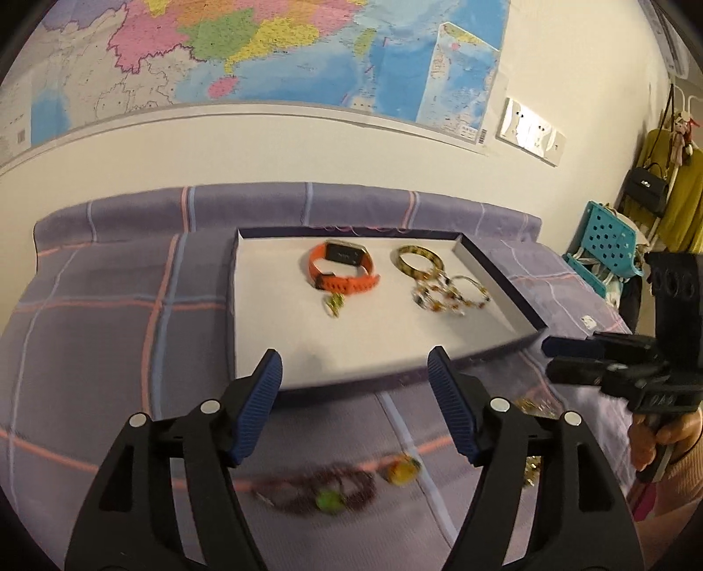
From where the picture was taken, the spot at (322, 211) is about 369mm away.
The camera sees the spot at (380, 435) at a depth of 159mm.
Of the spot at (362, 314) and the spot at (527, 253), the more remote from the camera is the spot at (527, 253).
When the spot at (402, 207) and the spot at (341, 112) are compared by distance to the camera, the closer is the spot at (341, 112).
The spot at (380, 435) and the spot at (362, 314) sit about 110mm from each other.
